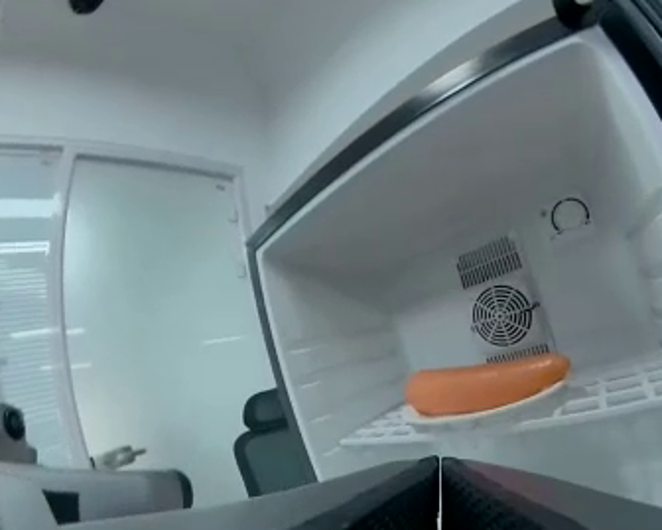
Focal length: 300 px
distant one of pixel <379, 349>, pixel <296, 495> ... pixel <379, 349>
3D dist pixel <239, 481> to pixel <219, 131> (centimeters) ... 199.8
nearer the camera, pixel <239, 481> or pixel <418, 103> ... pixel <418, 103>
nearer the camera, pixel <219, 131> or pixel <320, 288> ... pixel <320, 288>
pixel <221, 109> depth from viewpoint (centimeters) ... 206.0
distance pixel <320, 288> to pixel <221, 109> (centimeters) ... 212.2
